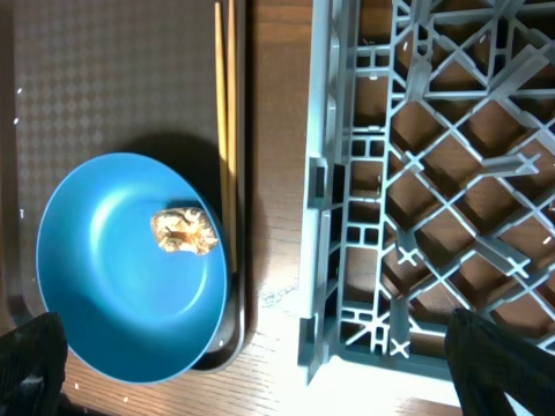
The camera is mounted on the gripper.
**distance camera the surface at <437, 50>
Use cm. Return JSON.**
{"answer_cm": 27.6}

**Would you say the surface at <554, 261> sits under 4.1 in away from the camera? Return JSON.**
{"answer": false}

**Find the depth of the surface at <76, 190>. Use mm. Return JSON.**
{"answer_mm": 339}

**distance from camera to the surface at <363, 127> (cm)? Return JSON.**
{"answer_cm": 28.9}

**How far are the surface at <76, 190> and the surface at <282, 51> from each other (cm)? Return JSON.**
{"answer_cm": 22.4}

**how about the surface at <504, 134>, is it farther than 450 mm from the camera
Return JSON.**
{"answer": false}

